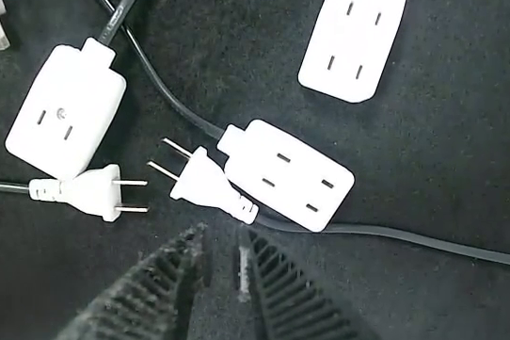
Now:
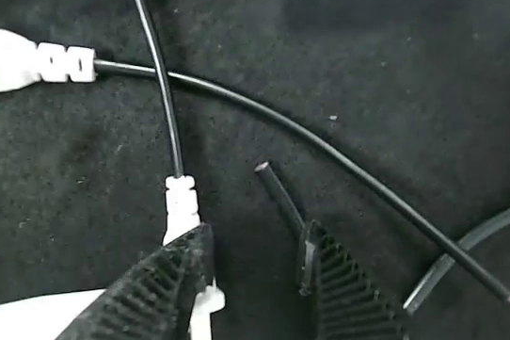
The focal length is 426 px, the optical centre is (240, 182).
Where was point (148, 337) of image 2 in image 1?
on the gripper
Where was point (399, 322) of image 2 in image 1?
on the gripper
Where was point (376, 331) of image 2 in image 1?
on the gripper
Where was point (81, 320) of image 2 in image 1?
on the gripper
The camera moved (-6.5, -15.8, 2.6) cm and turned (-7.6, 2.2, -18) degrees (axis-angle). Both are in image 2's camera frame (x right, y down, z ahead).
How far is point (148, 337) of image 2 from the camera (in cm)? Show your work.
Same point in image 1: it moves with the camera, so can't triangulate
Estimated depth ~ 8.9 cm
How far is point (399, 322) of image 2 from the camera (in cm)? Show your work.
Same point in image 1: it moves with the camera, so can't triangulate
Estimated depth ~ 9.0 cm
